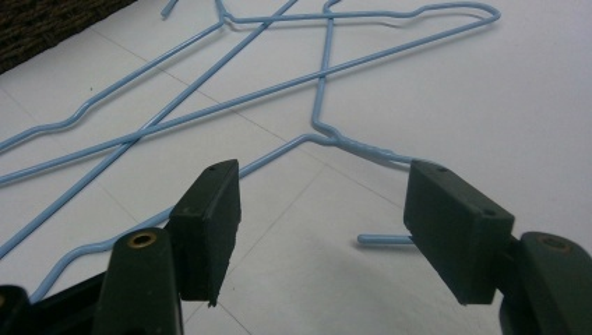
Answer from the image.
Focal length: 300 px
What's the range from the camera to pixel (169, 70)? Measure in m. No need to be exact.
0.24 m.
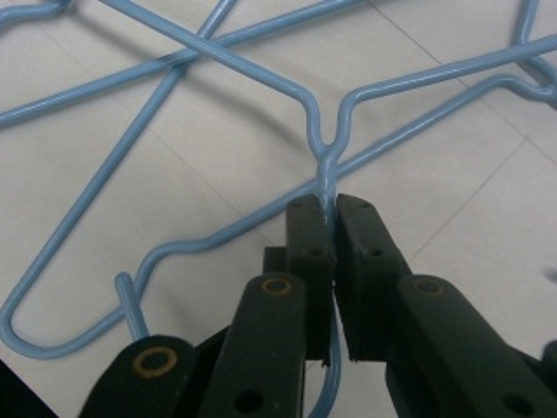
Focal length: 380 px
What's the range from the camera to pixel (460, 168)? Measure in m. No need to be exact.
0.14 m.
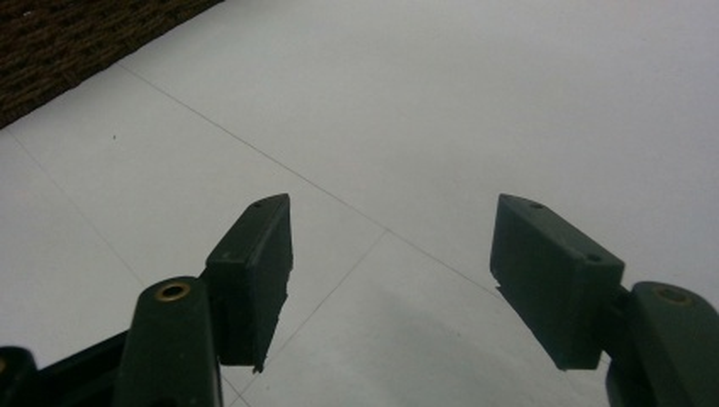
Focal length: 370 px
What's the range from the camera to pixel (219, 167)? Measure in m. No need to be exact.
0.22 m.
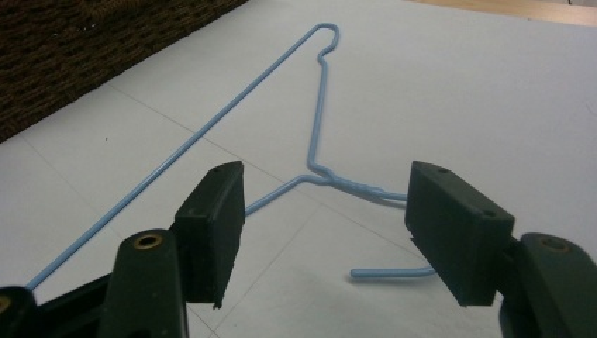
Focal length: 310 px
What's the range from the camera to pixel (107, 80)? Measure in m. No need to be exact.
0.33 m.
